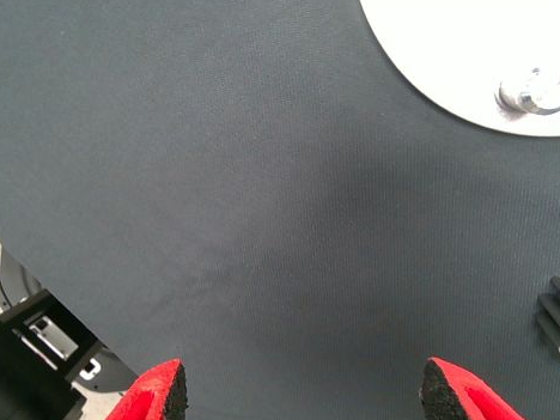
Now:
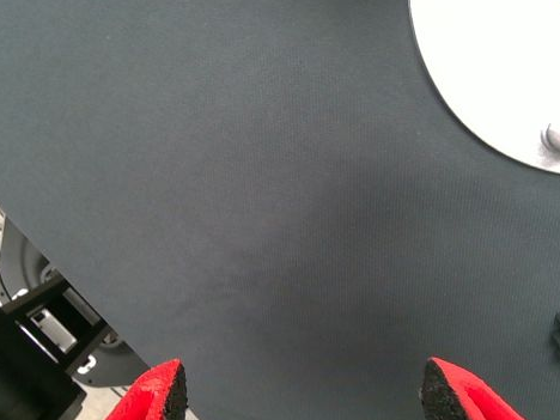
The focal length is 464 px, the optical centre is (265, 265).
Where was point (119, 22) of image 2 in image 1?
[71, 16]
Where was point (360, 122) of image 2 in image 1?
[322, 106]
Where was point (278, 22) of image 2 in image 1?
[231, 6]
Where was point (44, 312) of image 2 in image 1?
[46, 320]
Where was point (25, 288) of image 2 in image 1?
[26, 297]
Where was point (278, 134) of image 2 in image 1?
[240, 123]
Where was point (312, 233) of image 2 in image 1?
[282, 224]
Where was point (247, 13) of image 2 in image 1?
[199, 0]
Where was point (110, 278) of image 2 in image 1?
[84, 279]
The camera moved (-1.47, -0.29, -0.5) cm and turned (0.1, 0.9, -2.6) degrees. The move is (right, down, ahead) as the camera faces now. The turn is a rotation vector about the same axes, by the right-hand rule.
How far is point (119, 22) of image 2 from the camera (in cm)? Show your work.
In image 1: (71, 16)
Lens distortion: small
Corrected for the turn = (71, 16) rotated by (-0.1, -0.9, 2.6) degrees = (74, 7)
Shift in x = 74 - 119 = -45 px
Pixels from centre = 74 - 265 = -191 px
Depth = (focal length · move right - pixels from centre · move ahead) / shift = (464 · (-1.47) - (-191) · (-0.5)) / (-45) = (-682.08 - 95.5) / (-45) = -777.58 / (-45) = 17.3 cm
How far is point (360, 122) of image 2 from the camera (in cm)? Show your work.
In image 1: (322, 106)
Lens distortion: small
Corrected for the turn = (322, 106) rotated by (-0.1, -0.9, 2.6) degrees = (322, 110)
Shift in x = 322 - 360 = -38 px
Pixels from centre = 322 - 265 = 57 px
Depth = (focal length · move right - pixels from centre · move ahead) / shift = (464 · (-1.47) - 57 · (-0.5)) / (-38) = (-682.08 - (-28.5)) / (-38) = -653.58 / (-38) = 17.2 cm
